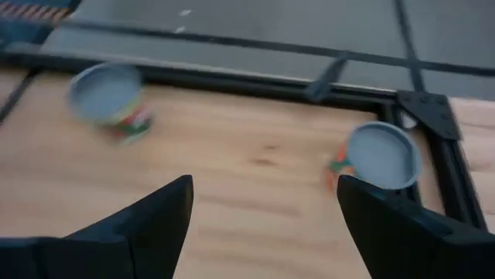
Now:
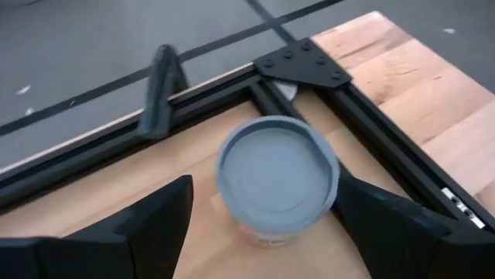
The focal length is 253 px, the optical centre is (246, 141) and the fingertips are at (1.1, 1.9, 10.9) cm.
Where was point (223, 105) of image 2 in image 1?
[357, 106]
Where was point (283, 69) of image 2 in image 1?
[415, 107]
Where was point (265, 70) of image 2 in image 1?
[402, 101]
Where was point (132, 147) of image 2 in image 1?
[290, 98]
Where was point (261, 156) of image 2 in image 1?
[375, 144]
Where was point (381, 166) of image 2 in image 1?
[443, 206]
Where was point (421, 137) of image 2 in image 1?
[487, 208]
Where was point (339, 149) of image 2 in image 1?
[421, 178]
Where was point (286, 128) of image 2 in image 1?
[400, 140]
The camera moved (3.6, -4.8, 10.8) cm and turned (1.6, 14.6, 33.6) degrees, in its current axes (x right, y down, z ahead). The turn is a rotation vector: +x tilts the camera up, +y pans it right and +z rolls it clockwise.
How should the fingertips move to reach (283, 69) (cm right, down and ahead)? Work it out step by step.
Match in image 1: (415, 107)
Lens distortion: small, but the parallax is too slight for a reliable depth
Depth by eye ≈ 20.9 cm
Right of the camera = (x - centre x) · depth / focal length = (283 - 246) · 20.9 / 253 = 3.1 cm
Down from the camera = (y - centre y) · depth / focal length = (69 - 141) · 20.9 / 253 = -5.9 cm
From the fingertips = (right, down, depth) - fingertips = (3.1, -5.9, 20.9) - (1.1, 1.9, 10.9) = (2.0, -7.8, 10.0) cm
Is that point where the fingertips would close? no
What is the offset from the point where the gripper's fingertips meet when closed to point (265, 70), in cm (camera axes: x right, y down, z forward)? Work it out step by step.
Match in image 1: (402, 101)
Lens distortion: small, but the parallax is too slight for a reliable depth
Depth by eye ≈ 20.9 cm
Right of the camera = (x - centre x) · depth / focal length = (265 - 246) · 20.9 / 253 = 1.6 cm
Down from the camera = (y - centre y) · depth / focal length = (70 - 141) · 20.9 / 253 = -5.9 cm
From the fingertips = (right, down, depth) - fingertips = (1.6, -5.9, 20.9) - (1.1, 1.9, 10.9) = (0.5, -7.8, 10.0) cm
Is that point where the fingertips would close? no
